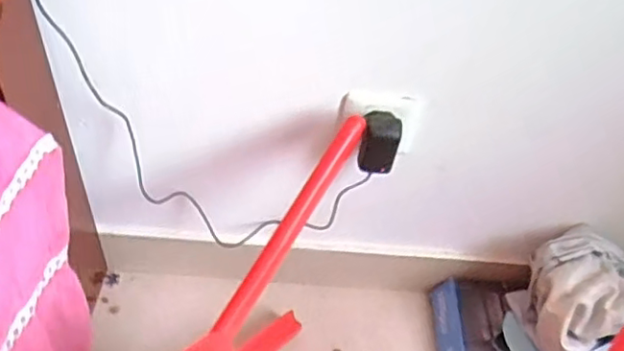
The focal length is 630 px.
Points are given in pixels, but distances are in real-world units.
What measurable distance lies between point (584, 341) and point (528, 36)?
72.7 cm

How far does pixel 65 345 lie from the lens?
65.8 centimetres

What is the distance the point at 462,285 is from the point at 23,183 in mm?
607

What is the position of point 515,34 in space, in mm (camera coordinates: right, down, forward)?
(415, -290, 1284)

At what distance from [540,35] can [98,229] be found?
922 mm

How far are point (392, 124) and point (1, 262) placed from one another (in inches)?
15.56

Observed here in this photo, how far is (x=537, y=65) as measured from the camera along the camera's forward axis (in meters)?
1.293

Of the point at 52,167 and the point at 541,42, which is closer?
the point at 52,167

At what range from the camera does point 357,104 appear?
2.271 feet

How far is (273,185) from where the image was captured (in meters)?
0.792

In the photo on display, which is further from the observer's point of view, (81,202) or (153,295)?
(153,295)

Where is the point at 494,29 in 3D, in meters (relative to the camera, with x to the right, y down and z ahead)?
(0.366, -0.293, 1.256)

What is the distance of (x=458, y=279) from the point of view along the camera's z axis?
2.967 feet

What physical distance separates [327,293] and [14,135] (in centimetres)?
52.7

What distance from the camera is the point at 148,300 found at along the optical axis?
2.990 ft

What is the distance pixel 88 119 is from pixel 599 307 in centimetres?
64.2

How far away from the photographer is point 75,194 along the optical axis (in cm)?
78.9

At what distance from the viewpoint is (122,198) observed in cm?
83.0

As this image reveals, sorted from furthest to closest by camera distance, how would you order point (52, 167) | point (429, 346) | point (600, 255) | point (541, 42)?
point (541, 42) > point (429, 346) > point (600, 255) > point (52, 167)

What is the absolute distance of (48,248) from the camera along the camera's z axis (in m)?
0.581

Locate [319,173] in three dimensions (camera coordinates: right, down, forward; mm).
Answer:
(8, -3, 666)

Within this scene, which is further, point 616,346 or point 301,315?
point 301,315

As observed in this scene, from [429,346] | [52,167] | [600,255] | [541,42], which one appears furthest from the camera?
[541,42]
